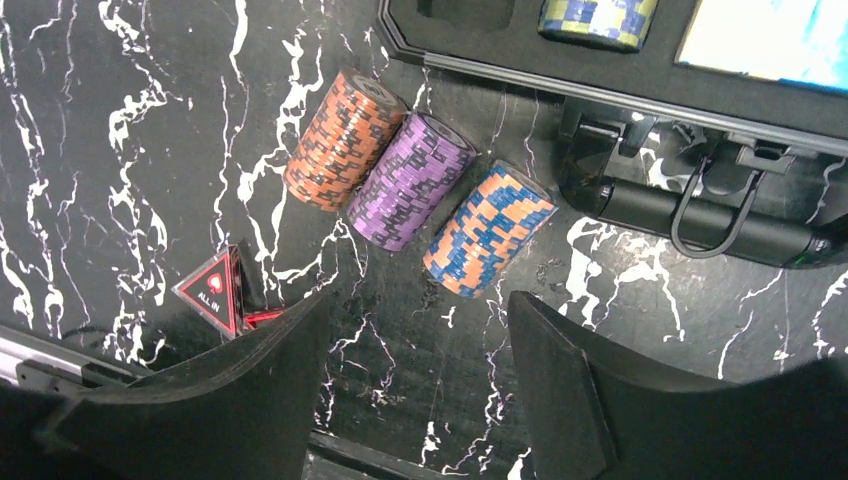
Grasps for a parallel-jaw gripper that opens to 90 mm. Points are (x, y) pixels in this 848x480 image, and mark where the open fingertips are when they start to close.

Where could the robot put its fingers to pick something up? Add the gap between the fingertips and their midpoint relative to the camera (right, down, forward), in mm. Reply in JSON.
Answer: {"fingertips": [[194, 253], [247, 336]], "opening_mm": 72, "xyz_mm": [-150, 38, 319]}

